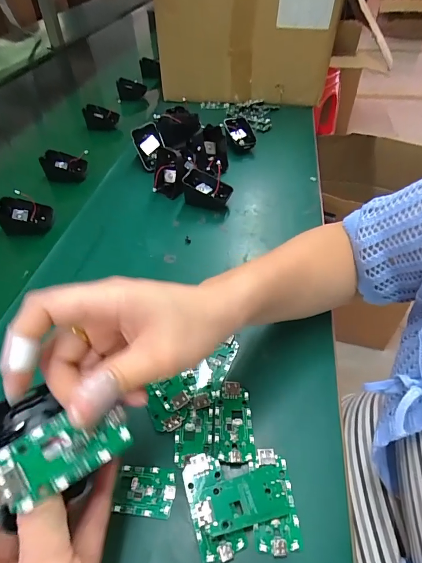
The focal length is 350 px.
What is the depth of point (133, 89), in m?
0.824
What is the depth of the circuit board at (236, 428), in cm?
28.6
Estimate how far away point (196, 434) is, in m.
0.280
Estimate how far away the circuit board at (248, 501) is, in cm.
24.6
